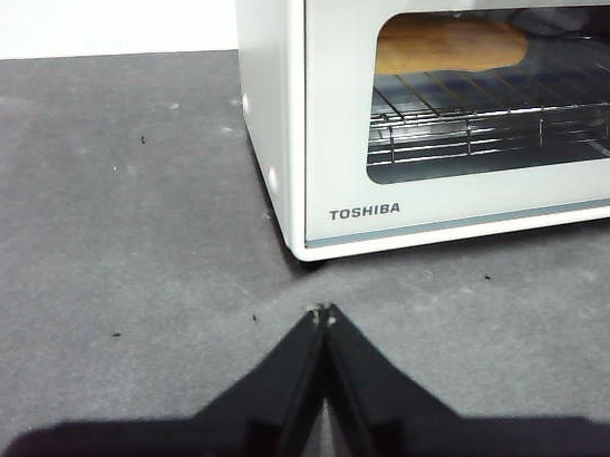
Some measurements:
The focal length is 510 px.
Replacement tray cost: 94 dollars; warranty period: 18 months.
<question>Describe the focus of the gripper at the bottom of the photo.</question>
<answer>Blurry and out of focus.</answer>
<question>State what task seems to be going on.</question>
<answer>Possibly approaching or using a toaster oven.</answer>
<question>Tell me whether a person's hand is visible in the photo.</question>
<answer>No, there is no person's hand in view.</answer>
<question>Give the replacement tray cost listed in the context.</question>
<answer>94 dollars</answer>
<question>How far back from the lens is the spot at (454, 193)?</question>
<answer>About 285 millimetres.</answer>
<question>Give me the range from the camera to the spot at (347, 342).</question>
<answer>Roughly 106 millimetres from the viewpoint.</answer>
